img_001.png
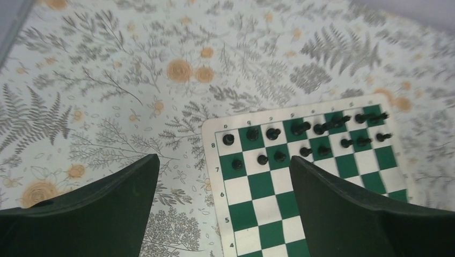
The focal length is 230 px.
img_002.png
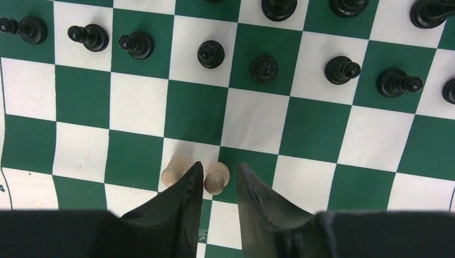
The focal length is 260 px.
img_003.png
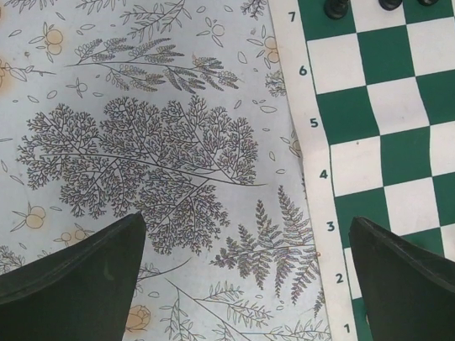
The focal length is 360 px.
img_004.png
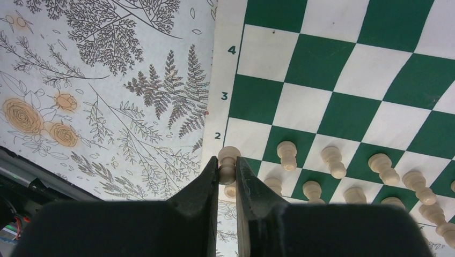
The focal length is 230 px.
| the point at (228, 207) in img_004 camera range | 11.7 cm. |
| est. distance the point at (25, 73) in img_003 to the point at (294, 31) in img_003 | 18.0 cm. |
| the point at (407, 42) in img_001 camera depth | 43.9 cm. |
